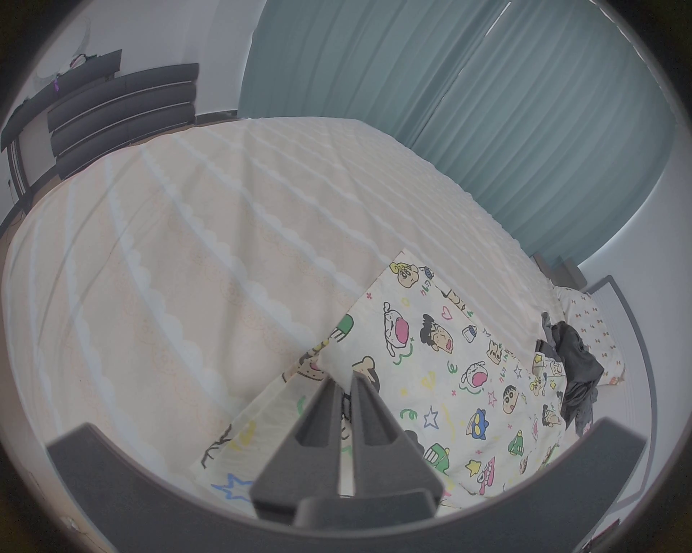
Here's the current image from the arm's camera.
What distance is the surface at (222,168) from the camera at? Roughly 23.4 centimetres from the viewpoint.
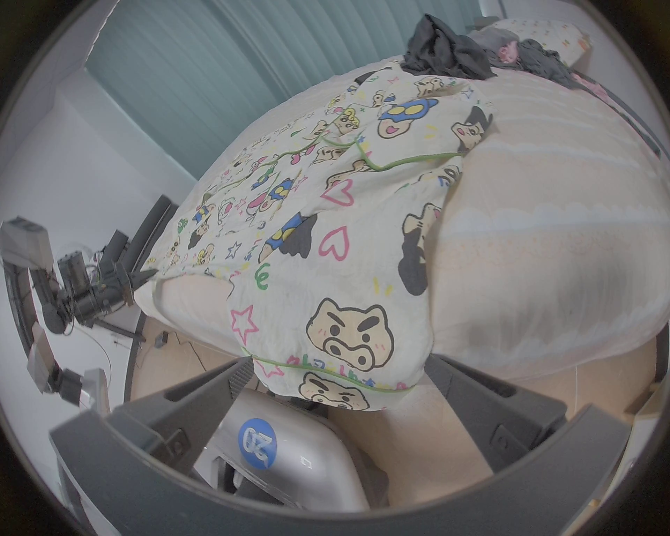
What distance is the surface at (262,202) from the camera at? Roughly 19.5 centimetres from the viewpoint.
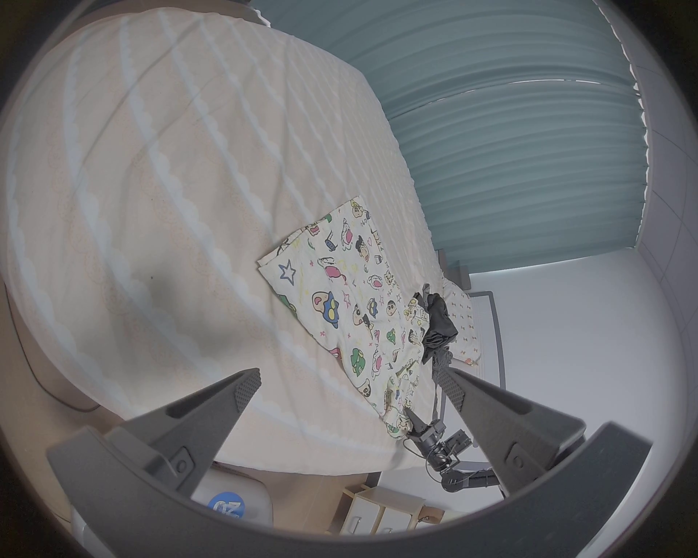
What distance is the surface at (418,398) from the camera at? Roughly 64.8 centimetres from the viewpoint.
